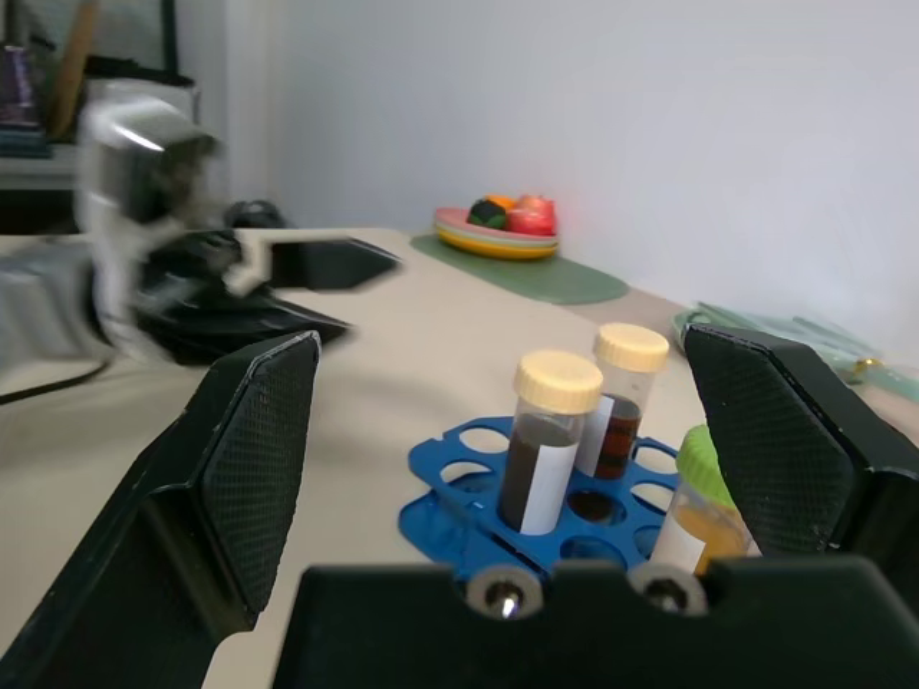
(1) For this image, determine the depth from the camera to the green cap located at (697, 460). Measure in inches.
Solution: It's roughly 7.4 in from the lens.
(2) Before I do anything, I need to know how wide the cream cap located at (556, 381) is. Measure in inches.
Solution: Somewhere near 1.3 in.
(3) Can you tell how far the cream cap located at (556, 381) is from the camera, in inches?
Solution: 8.5 in or so.
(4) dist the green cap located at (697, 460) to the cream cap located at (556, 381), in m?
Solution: roughly 0.056 m
